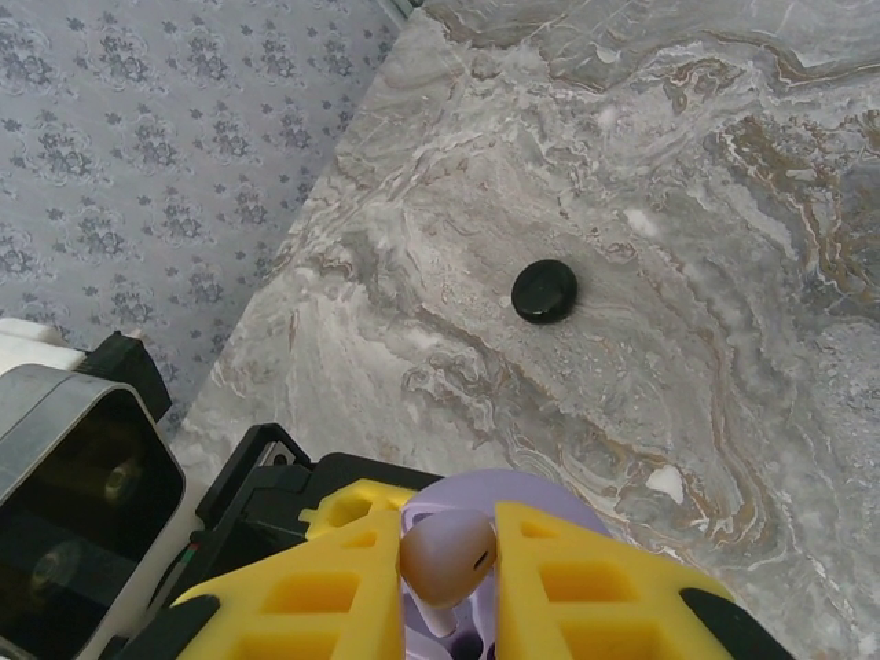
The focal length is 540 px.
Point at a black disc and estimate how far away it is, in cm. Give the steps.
Position in the image: (546, 292)
Endpoints: (512, 291), (576, 291)
Size in the image = 576 - 512 = 64 px
True size ≈ 4.7 cm
Depth = focal length * true size / size in the image = 540 * 4.7 / 64 = 39.7 cm
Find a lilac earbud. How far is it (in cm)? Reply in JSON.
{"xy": [443, 557], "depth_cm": 8.2}
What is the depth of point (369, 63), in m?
0.744
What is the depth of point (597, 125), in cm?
43.6
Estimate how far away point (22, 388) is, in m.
0.105
